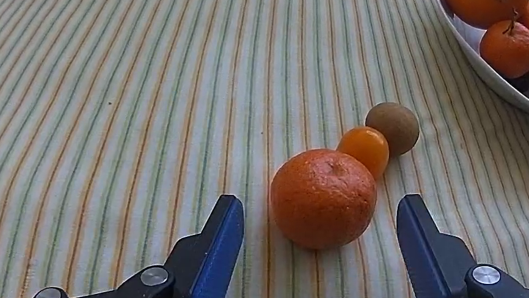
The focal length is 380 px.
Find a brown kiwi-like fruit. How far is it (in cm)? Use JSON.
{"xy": [393, 128], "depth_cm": 16.8}
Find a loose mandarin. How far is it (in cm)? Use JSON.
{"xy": [324, 206], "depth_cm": 12.1}
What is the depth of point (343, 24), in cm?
24.0
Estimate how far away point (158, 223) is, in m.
0.126
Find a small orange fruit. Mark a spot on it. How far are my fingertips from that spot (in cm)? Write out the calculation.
Where the fingertips would meet: pixel (319, 203), depth ~ 13.1 cm
Small orange fruit: pixel (363, 150), depth ~ 15.2 cm
Ahead = object depth - fingertip depth = 15.2 - 13.1 = 2.1 cm
Right of the fingertips ~ 1.8 cm
Down from the fingertips ~ -1.6 cm
Total distance = sqrt(ahead**2 + right**2 + down**2) = sqrt(2.1**2 + 1.8**2 + (-1.6)**2) = 3.2 cm
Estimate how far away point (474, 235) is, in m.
0.158
